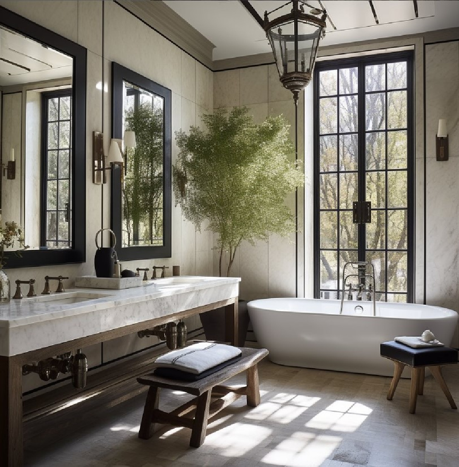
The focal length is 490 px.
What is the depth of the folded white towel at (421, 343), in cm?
325.6
